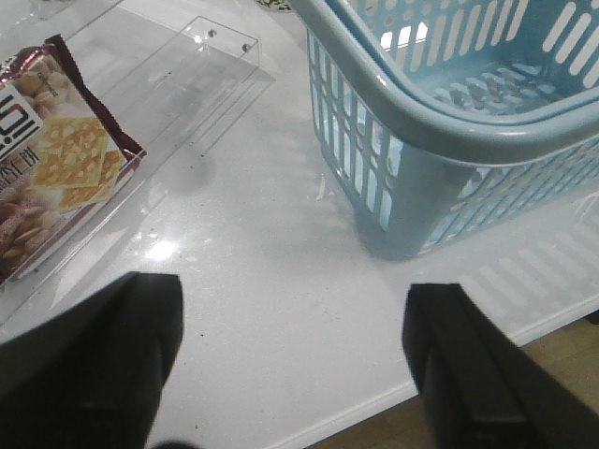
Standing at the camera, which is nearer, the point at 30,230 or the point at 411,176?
the point at 411,176

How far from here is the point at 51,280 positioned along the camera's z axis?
1.176ft

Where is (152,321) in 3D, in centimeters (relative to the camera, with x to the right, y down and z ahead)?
(-3.0, 2.4, 9.3)

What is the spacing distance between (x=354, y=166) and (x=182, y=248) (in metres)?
0.15

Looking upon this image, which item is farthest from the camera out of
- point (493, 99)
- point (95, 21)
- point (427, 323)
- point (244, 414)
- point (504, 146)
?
point (95, 21)

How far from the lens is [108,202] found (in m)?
0.40

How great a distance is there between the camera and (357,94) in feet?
0.76

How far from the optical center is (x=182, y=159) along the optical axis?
42.7cm

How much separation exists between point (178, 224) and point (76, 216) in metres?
0.08

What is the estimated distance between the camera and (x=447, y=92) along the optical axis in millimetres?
469

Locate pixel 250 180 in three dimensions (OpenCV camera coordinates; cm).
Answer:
(-4.5, -2.1, 41.4)

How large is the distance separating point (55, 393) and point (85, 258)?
1.073ft

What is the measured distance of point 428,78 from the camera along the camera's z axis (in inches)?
18.78

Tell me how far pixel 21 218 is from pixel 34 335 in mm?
291

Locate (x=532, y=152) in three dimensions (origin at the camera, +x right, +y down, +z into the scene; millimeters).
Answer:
(101, -22, 202)

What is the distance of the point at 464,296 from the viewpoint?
0.335 feet

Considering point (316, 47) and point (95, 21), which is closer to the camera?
point (316, 47)

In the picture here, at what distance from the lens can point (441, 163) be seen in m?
0.24

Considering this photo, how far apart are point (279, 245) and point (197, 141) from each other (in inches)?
5.45

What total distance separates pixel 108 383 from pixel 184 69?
1.522ft

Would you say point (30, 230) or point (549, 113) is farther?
point (30, 230)

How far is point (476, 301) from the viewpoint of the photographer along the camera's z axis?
1.153ft

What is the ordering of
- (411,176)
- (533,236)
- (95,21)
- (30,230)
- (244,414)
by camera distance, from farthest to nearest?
1. (95,21)
2. (533,236)
3. (30,230)
4. (244,414)
5. (411,176)
